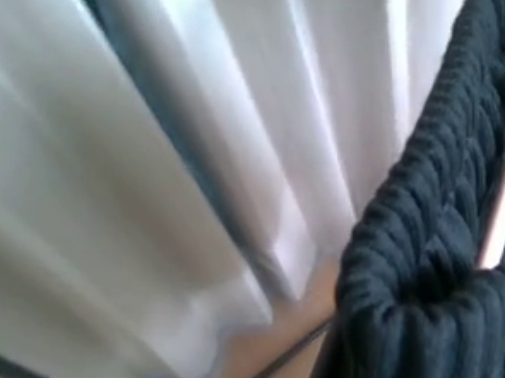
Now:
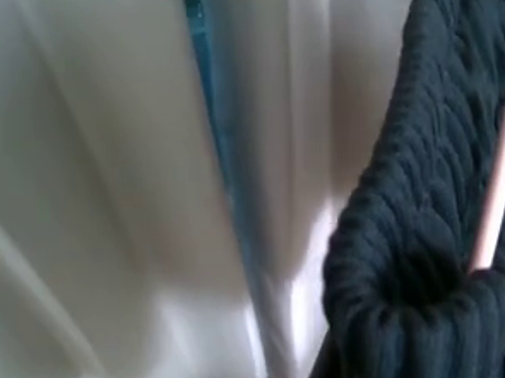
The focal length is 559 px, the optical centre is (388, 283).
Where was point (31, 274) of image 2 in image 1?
[20, 234]
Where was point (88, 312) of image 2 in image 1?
[81, 262]
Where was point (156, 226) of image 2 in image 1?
[108, 165]
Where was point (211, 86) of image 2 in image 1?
[103, 17]
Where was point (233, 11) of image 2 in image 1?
out of view
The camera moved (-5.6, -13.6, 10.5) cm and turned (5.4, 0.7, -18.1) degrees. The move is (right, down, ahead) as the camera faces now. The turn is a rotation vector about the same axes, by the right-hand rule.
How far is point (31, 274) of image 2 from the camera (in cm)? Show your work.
Same point in image 1: (20, 234)
Lens distortion: too large to triangulate
Estimated depth ≈ 61.9 cm
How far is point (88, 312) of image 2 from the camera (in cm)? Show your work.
Same point in image 1: (81, 262)
Lens distortion: small
Without the rotation = (81, 262) rotated by (-5.4, -0.7, 18.1) degrees = (88, 218)
Disparity in y = 218 − 312 = -94 px
Pixels from centre = 218 − 283 = -65 px
Depth = (focal length × move down − pixels from centre × move ahead) ÷ disparity = (559 × (-13.6) − (-65) × 10.5) ÷ (-94) = (-7602.4 − (-682.5)) ÷ (-94) = -6919.9 ÷ (-94) = 73.6 cm
